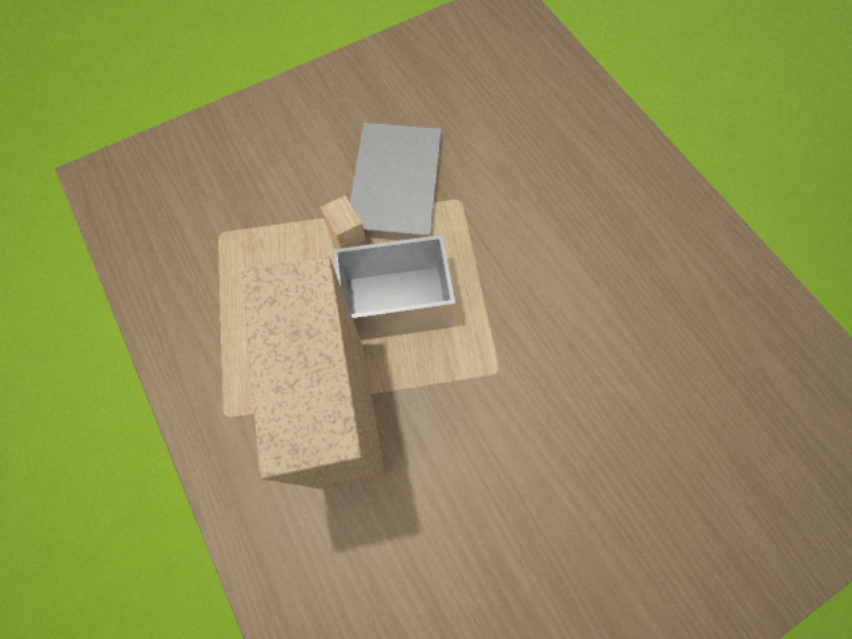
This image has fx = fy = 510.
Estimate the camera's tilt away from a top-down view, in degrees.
20 deg
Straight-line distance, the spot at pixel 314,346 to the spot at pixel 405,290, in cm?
30 centimetres
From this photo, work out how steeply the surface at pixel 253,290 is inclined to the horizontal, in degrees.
0 deg
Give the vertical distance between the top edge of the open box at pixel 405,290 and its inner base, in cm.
8 centimetres
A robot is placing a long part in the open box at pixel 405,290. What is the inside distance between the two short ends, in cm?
13 centimetres
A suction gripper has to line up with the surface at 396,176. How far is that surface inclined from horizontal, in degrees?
0 deg
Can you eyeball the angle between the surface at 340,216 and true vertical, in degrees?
90 deg
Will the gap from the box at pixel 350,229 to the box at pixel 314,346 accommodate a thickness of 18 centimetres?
no
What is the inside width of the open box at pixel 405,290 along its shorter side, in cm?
8 centimetres
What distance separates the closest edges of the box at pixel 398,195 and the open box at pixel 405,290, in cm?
4 centimetres
